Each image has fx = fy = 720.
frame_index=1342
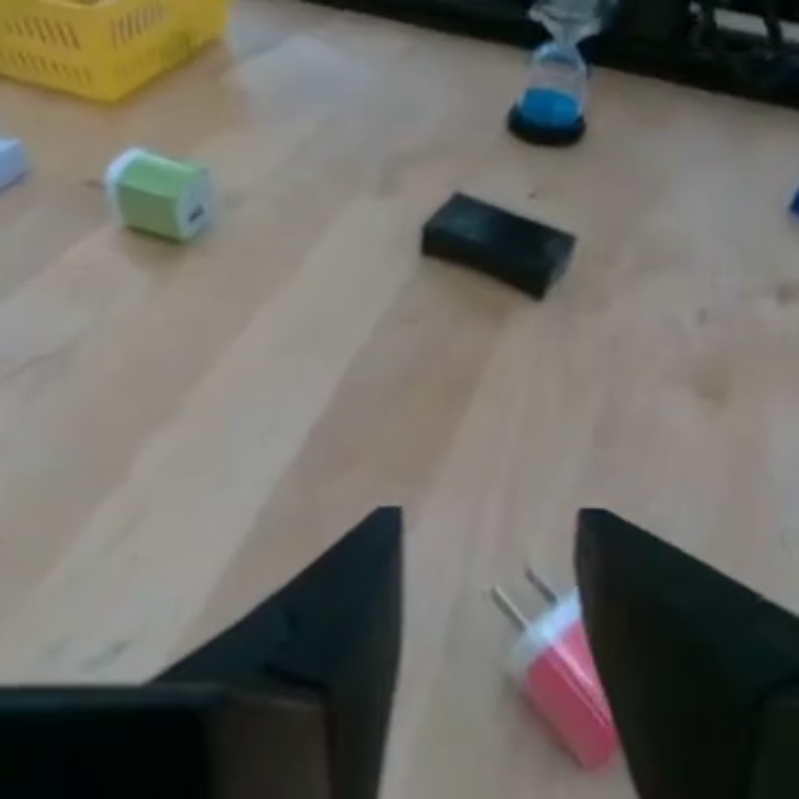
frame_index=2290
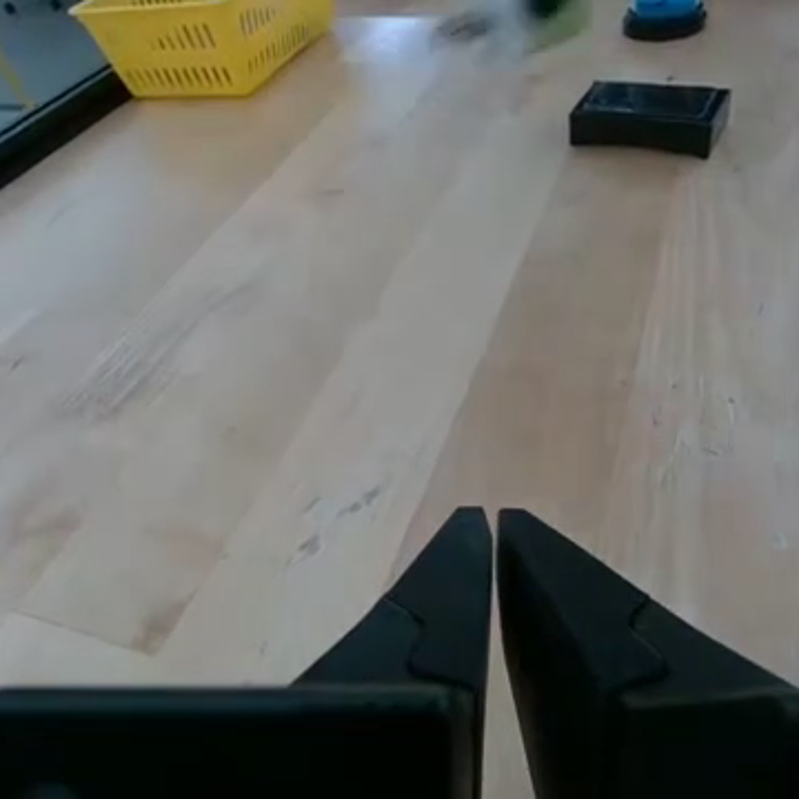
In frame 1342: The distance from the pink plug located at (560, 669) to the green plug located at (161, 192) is 24.6 centimeters.
